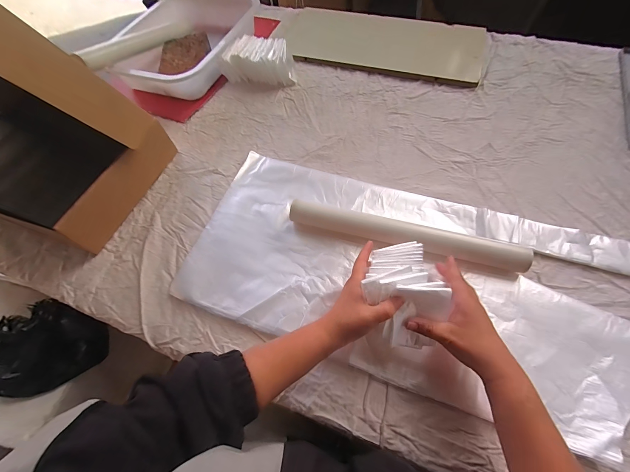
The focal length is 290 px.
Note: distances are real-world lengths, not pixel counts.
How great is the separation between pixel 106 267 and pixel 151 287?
0.333 feet

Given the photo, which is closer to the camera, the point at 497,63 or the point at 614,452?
the point at 614,452

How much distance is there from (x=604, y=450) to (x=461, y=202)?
35.3cm

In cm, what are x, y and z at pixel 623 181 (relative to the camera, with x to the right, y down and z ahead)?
(53.5, -9.5, 49.9)

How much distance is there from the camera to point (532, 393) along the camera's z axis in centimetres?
28.8

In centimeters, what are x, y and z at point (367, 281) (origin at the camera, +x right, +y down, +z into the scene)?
(6.1, 5.3, 33.7)

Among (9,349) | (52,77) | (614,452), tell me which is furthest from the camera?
(9,349)

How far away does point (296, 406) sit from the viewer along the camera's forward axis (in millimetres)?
379

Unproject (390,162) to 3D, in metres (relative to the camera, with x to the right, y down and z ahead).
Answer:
(0.148, -0.144, 0.562)

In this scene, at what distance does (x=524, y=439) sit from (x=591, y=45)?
3.002ft

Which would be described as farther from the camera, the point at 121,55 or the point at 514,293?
the point at 121,55

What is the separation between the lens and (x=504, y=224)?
1.510 ft

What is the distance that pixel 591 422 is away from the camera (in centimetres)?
33.1

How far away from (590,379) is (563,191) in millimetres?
309

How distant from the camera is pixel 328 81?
683 mm

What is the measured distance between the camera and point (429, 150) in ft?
1.865

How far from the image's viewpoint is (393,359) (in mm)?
388

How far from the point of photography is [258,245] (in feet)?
1.548

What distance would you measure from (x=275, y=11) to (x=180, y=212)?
723 mm

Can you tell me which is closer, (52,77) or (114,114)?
(52,77)

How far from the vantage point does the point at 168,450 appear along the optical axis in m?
0.214

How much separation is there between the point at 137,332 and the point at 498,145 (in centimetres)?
71.9

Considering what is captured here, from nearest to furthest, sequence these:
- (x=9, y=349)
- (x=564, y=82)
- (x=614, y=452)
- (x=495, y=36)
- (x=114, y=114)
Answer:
(x=614, y=452) < (x=114, y=114) < (x=9, y=349) < (x=564, y=82) < (x=495, y=36)
